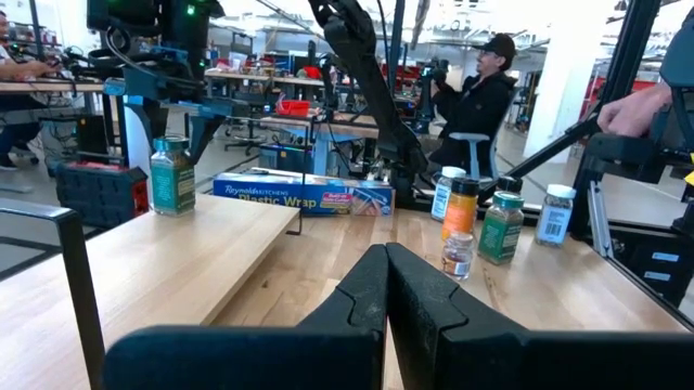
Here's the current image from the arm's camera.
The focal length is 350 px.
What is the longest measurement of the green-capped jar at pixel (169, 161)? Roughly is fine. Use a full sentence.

The longest side of the green-capped jar at pixel (169, 161) is approximately 109mm.

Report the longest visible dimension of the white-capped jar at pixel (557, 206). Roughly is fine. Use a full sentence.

Tip to tip, the white-capped jar at pixel (557, 206) measures about 111mm.

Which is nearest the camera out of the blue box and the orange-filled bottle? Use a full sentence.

In the depth comparison of the blue box and the orange-filled bottle, the closer one is the orange-filled bottle.

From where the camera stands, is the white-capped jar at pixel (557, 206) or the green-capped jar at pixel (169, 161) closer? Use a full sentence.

Depth-wise, of the white-capped jar at pixel (557, 206) and the green-capped jar at pixel (169, 161), the nearer is the green-capped jar.

